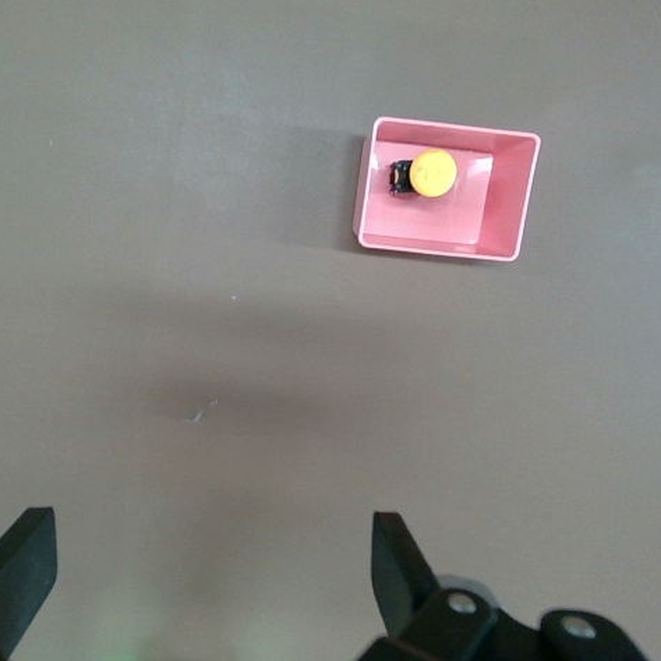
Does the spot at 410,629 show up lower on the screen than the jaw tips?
Yes

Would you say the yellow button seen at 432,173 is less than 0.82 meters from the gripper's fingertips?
Yes

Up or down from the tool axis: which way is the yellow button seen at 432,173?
Up

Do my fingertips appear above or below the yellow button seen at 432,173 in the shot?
Below

